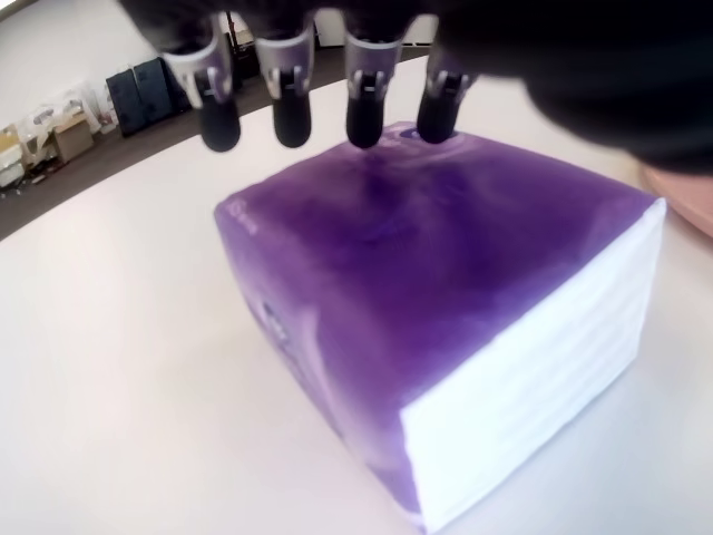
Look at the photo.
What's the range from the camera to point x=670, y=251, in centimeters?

Approximately 18.2 centimetres

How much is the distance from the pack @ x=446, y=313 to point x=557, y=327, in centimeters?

Approximately 2.8 centimetres

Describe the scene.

A purple and white pack, which looks like tissues, sits on a white table beneath the dark fingers of a robotic hand. Part of a pinkish object shows at the right edge. In the background there is a dark floor with boxes and other clutter along a pale wall.

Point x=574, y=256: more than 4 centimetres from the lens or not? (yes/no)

Yes

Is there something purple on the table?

Yes, there is something purple on the table.

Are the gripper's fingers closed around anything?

No, the fingers are extended and not closed around anything.

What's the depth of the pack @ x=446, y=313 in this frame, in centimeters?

Approximately 8.8 centimetres

